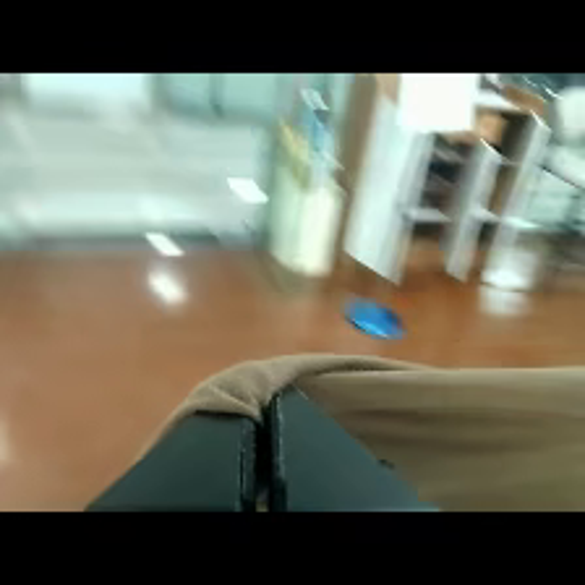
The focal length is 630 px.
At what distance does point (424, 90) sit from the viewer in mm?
2494

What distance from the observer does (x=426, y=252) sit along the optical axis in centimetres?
393.6
